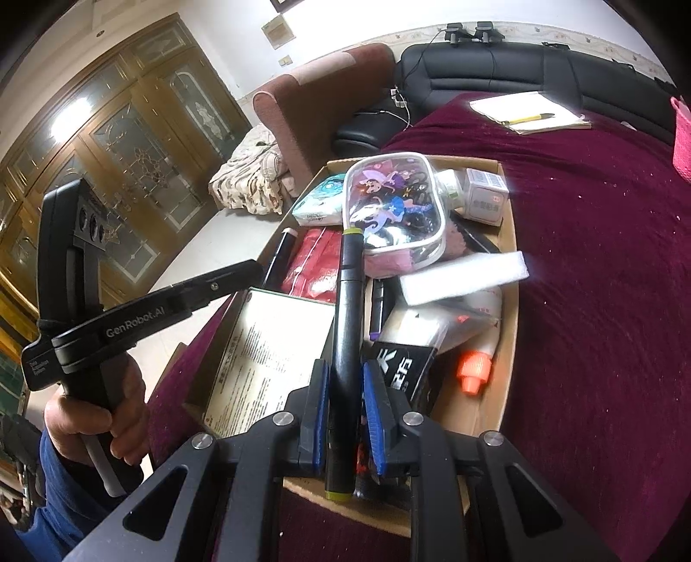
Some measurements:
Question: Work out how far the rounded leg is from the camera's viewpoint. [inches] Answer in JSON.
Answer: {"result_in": null}

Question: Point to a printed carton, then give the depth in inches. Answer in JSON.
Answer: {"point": [267, 359], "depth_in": 5.8}

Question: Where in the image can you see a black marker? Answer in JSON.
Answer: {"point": [347, 320]}

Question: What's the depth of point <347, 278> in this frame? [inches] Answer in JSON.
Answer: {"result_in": 5.6}

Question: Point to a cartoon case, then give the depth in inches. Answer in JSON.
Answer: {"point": [395, 208], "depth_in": 6.5}

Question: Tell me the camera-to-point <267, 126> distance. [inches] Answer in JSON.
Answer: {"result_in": 42.1}

